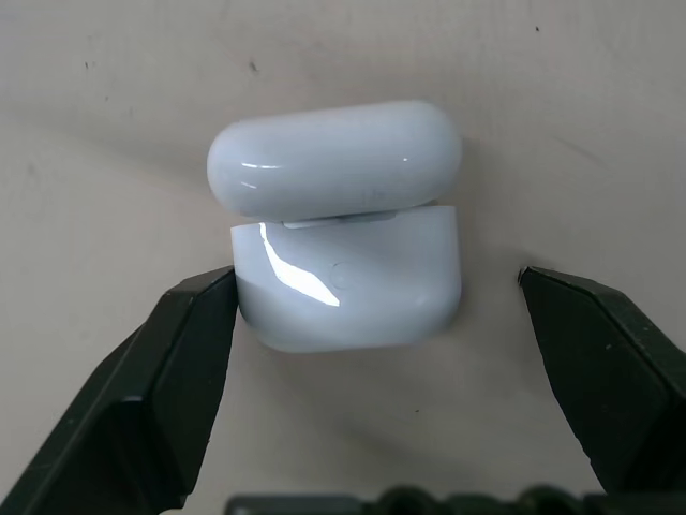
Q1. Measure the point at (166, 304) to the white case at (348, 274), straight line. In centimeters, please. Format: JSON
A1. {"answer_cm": 3.4}

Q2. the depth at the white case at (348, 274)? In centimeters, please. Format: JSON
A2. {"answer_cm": 8.5}

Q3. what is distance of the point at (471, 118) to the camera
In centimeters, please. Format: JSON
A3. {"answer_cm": 10.1}

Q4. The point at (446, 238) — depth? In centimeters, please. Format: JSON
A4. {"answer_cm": 8.5}

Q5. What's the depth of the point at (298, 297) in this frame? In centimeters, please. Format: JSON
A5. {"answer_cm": 8.7}

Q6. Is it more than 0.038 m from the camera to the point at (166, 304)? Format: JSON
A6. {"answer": true}

